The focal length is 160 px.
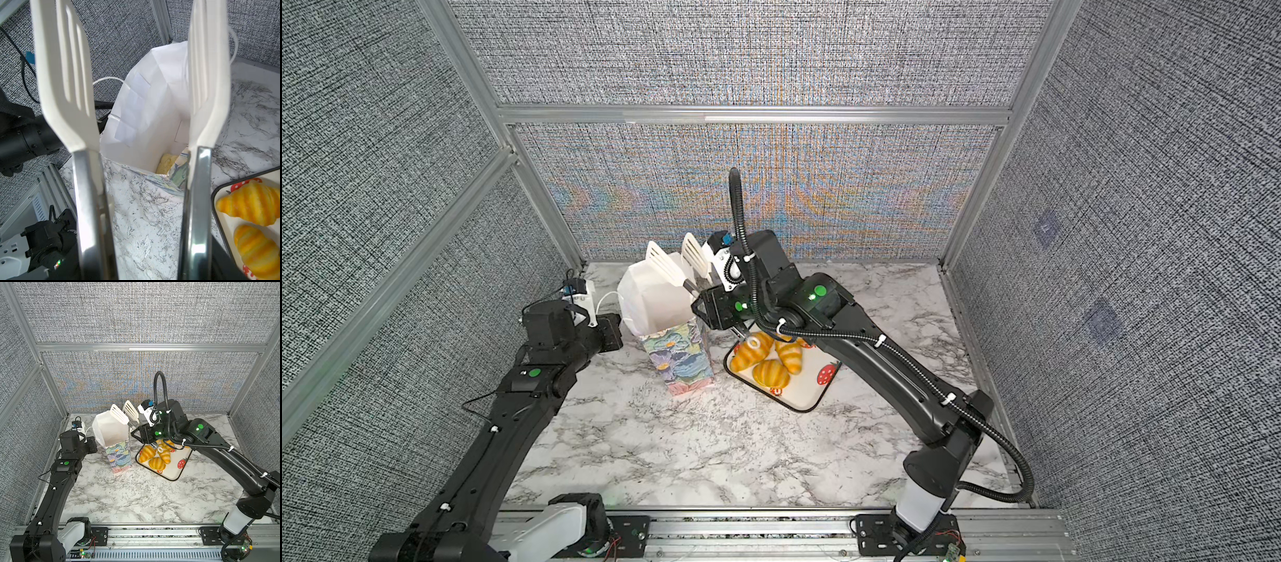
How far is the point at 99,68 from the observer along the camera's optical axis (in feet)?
1.999

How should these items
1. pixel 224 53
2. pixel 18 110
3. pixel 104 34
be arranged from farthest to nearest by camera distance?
pixel 104 34
pixel 18 110
pixel 224 53

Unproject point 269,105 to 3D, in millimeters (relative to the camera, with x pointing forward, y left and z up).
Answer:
(410, -359, 91)

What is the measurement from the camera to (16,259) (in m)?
0.348

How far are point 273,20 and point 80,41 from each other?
0.553 m

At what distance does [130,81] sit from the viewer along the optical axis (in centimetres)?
29.1

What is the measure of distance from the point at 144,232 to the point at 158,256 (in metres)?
0.059

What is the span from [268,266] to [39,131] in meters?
0.433

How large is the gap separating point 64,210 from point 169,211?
0.357 m

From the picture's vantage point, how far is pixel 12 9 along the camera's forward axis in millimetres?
378

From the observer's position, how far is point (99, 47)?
57.1 cm

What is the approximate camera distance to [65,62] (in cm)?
6.8

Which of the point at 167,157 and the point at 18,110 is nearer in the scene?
the point at 18,110

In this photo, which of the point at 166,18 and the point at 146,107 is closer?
the point at 146,107

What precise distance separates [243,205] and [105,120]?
321 millimetres

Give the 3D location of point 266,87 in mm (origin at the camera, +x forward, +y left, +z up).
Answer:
(430, -369, 145)

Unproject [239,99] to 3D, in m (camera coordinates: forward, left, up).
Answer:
(0.451, -0.301, 0.117)

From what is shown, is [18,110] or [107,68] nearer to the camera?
[18,110]

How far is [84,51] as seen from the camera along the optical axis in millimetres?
80

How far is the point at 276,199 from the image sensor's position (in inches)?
11.82

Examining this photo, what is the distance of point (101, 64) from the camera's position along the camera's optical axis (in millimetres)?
607

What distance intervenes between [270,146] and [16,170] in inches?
20.92

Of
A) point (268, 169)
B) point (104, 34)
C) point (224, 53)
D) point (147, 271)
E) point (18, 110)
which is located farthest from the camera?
point (104, 34)
